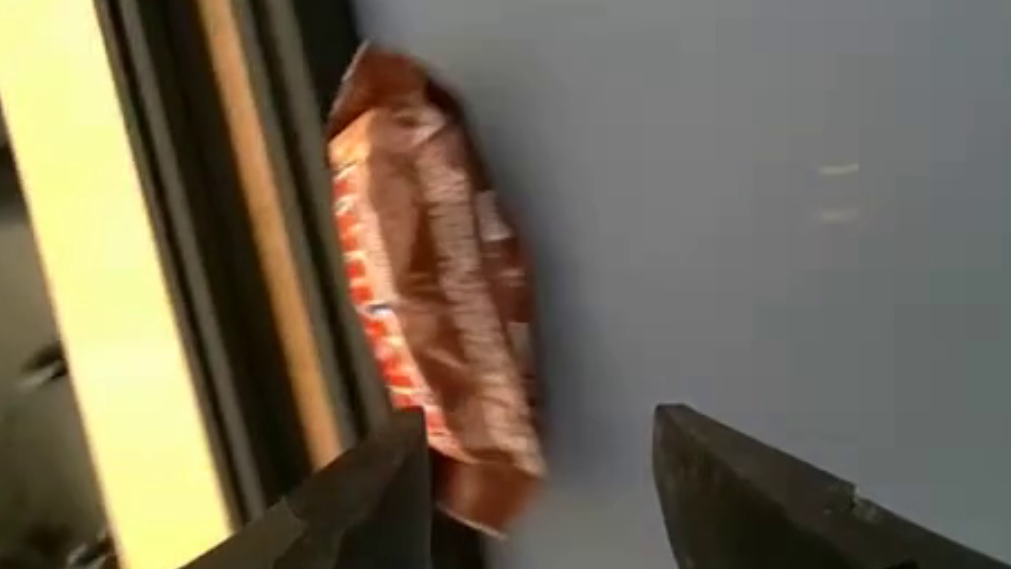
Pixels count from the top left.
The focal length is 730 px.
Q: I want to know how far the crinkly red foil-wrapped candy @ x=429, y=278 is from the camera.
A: approximately 13.5 cm
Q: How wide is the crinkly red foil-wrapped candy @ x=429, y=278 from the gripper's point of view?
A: approximately 3.5 cm
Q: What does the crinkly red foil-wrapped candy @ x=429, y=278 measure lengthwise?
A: approximately 8.9 cm
